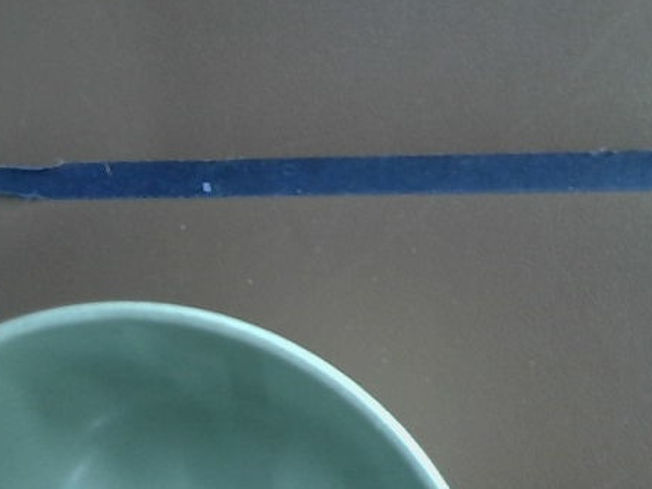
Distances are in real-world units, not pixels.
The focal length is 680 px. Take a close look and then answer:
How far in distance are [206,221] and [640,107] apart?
0.374 ft

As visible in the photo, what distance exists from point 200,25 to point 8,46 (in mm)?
53

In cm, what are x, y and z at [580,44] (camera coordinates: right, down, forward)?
(6.4, -5.1, 17.2)

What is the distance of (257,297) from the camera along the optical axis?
17.6 cm

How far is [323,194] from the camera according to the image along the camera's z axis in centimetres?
17.6

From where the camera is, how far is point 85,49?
0.180 meters

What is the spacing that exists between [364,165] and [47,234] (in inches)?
3.40

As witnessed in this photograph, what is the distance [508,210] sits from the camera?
6.80 inches

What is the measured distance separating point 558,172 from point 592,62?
0.096ft

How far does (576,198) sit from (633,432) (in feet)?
0.195

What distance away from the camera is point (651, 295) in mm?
170

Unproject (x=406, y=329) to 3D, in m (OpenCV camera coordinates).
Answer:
(0.020, 0.022, 0.174)

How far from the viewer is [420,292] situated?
0.174 meters

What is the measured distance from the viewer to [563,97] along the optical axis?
172 mm

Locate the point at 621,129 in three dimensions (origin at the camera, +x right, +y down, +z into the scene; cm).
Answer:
(7.4, -2.9, 17.1)

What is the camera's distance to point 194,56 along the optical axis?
0.178m

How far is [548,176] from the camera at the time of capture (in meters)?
0.172

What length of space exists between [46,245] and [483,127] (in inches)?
4.69
